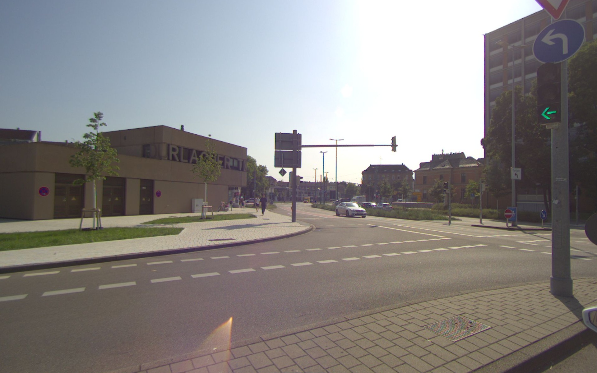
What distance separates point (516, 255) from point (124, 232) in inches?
515

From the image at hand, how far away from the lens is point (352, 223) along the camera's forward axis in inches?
731

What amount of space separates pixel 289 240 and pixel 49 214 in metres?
17.4

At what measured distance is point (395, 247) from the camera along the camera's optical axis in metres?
9.15

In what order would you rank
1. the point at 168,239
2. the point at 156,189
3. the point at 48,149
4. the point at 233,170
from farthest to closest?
the point at 233,170 > the point at 156,189 > the point at 48,149 > the point at 168,239

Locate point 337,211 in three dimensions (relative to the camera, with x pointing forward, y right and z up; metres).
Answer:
(31.57, 3.77, -2.25)

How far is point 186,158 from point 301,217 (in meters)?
13.3

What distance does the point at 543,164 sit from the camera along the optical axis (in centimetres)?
3357

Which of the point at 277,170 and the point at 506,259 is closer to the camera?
the point at 506,259

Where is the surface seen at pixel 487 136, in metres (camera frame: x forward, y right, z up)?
(41.73, 25.39, 6.88)

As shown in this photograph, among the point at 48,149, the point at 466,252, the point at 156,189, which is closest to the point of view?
the point at 466,252

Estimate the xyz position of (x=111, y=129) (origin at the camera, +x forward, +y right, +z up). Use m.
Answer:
(29.34, -18.15, 5.48)

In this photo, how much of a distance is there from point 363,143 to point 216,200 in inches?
710

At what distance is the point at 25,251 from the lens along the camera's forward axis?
7760 mm

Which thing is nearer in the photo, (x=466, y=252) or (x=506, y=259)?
(x=506, y=259)

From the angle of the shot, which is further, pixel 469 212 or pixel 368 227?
pixel 469 212

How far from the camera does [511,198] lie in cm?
5272

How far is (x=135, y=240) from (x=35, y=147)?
14.0 metres

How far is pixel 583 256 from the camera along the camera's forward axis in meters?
8.09

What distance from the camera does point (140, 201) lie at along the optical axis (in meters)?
25.5

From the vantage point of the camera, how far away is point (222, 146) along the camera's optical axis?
34358 mm

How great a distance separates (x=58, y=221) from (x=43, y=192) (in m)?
2.80

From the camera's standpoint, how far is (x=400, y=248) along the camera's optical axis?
9.16 metres
